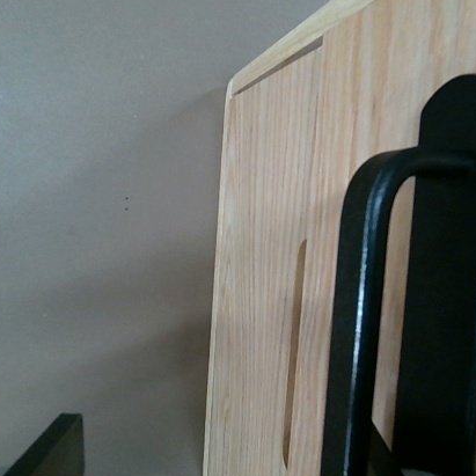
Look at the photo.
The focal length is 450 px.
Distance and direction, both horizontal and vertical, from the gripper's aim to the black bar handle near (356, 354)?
For the TCP to aim directly at the black bar handle near (356, 354), the required in-plane correction is 3.9 centimeters right and 3.6 centimeters up.
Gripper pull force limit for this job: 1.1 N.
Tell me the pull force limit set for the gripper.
The pull force limit is 1.1 N.
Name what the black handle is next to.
a light wooden panel
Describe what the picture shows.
A close view of a light wooden panel with a narrow slit in it and a black metal handle on the right, against a plain grey surface.
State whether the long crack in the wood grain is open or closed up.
The crack is open, showing as a narrow slit.
